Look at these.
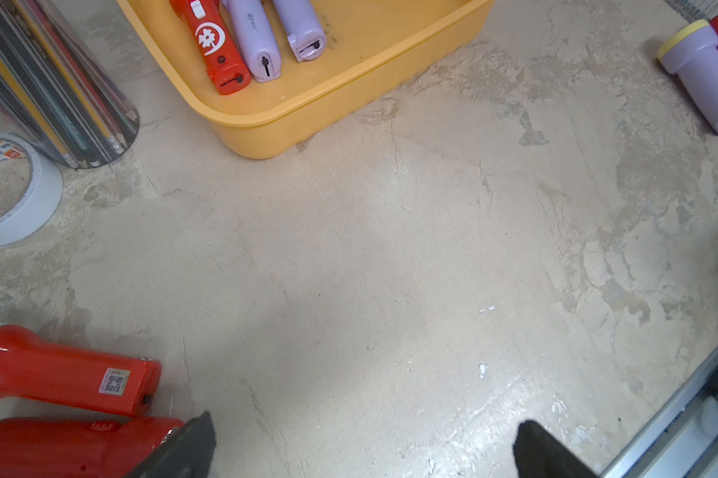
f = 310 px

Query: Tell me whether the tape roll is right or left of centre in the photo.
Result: Left
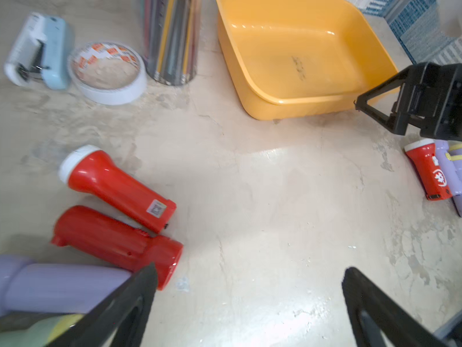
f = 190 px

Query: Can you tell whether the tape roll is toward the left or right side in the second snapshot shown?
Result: Left
